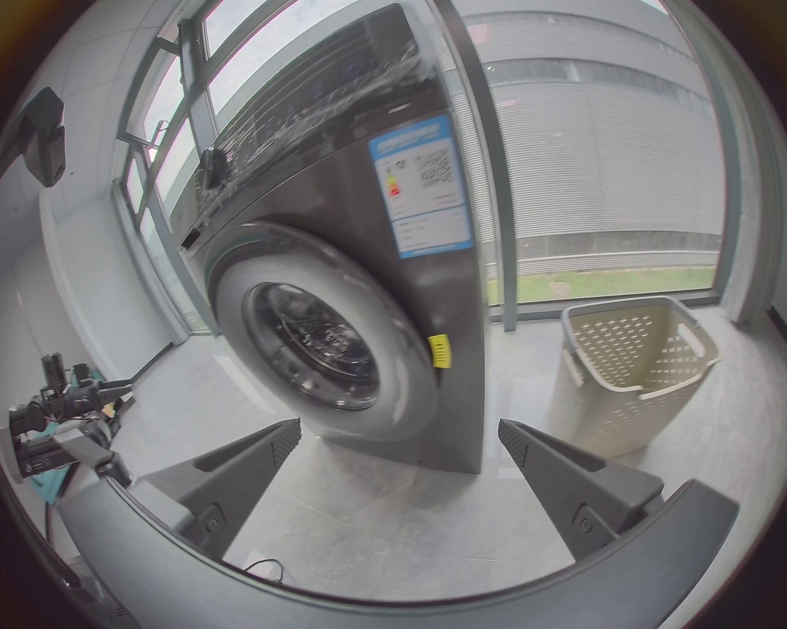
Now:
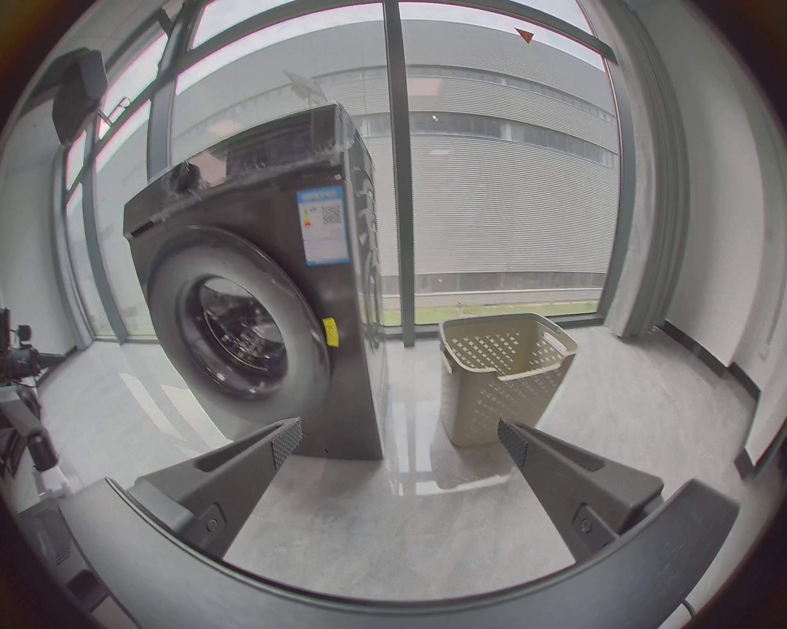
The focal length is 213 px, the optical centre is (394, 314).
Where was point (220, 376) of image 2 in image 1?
[307, 385]
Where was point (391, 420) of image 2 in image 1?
[492, 424]
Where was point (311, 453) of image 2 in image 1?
[401, 459]
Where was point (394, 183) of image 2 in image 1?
[479, 137]
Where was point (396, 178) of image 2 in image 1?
[482, 130]
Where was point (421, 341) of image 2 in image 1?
[523, 325]
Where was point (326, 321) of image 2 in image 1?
[434, 338]
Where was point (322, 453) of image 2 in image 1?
[413, 460]
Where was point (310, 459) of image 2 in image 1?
[400, 463]
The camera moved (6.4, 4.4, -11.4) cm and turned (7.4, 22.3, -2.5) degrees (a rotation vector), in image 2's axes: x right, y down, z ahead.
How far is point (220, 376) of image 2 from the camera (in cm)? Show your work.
Same point in image 1: (307, 385)
Lens distortion: too large to triangulate
Depth: about 43.2 cm
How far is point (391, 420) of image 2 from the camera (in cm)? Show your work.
Same point in image 1: (492, 424)
Lens distortion: too large to triangulate
Depth: about 71.8 cm
